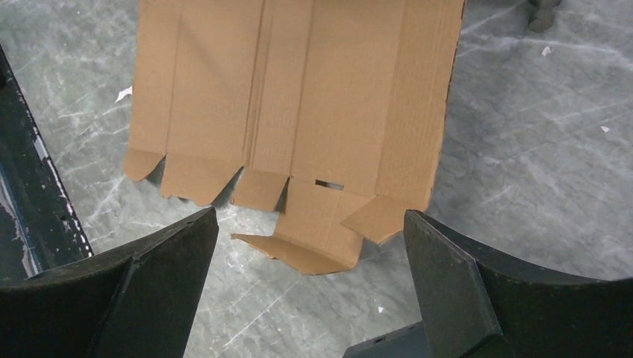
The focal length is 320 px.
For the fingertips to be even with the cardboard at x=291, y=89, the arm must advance 0.165 m.
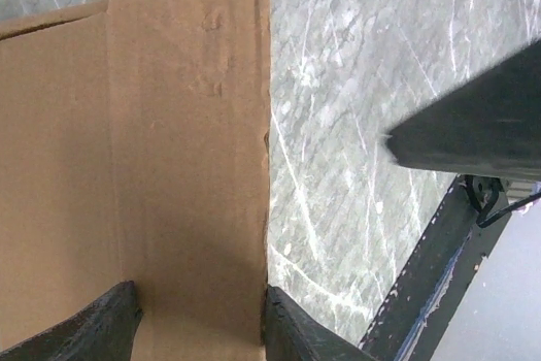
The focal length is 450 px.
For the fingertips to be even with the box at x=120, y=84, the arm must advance 0.042 m.
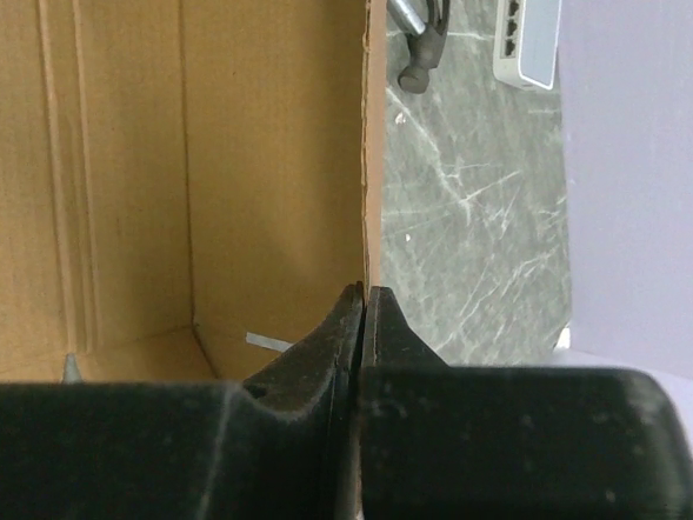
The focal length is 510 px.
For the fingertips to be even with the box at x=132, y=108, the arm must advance 0.073 m.
